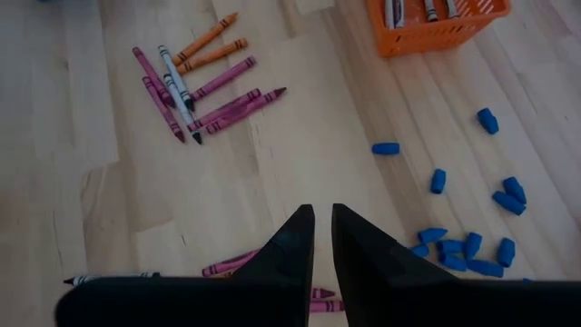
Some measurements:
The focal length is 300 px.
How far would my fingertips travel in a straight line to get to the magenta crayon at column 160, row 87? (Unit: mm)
281 mm
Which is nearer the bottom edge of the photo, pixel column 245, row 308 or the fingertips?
pixel column 245, row 308
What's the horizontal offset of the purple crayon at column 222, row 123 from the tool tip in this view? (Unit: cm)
left 8.4 cm
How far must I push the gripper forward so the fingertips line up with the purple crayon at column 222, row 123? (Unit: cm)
20.7 cm
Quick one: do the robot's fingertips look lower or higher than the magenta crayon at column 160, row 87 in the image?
lower
